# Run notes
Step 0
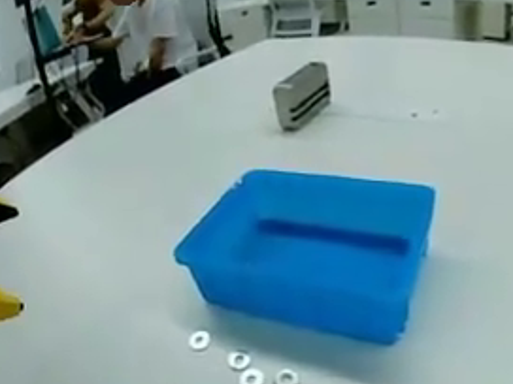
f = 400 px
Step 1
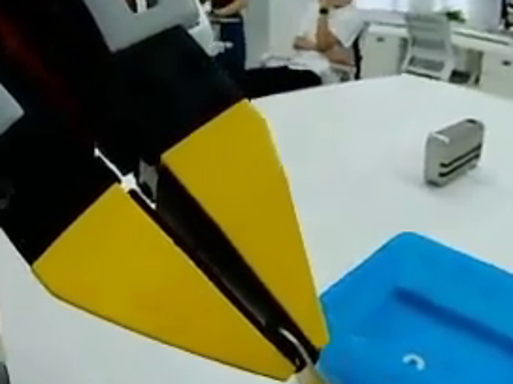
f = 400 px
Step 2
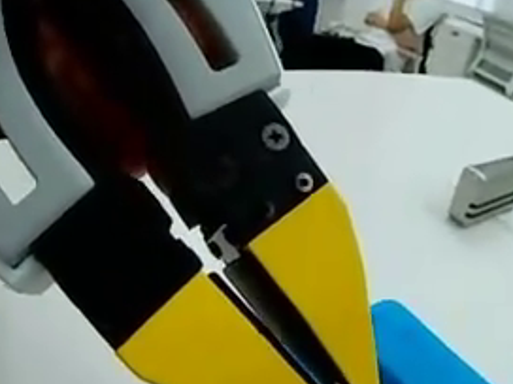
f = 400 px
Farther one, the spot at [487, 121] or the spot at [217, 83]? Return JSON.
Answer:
{"result": "spot at [487, 121]"}
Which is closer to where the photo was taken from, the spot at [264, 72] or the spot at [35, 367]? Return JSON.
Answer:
{"result": "spot at [264, 72]"}
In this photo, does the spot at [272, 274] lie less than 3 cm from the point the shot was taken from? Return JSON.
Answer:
{"result": false}
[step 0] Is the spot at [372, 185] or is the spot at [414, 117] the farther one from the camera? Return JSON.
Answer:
{"result": "spot at [414, 117]"}
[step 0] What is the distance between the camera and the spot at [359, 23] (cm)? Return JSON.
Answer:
{"result_cm": 247.9}
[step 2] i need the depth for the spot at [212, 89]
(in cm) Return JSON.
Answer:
{"result_cm": 7.2}
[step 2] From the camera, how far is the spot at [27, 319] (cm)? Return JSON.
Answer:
{"result_cm": 26.0}
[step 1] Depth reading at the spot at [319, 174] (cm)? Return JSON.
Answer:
{"result_cm": 51.3}
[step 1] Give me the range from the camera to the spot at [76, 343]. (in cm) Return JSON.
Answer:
{"result_cm": 28.1}
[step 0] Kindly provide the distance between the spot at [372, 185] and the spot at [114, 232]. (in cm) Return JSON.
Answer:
{"result_cm": 29.1}
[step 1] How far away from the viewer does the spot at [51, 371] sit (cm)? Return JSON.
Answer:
{"result_cm": 25.5}
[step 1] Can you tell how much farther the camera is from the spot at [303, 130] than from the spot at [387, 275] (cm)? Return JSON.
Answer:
{"result_cm": 39.8}
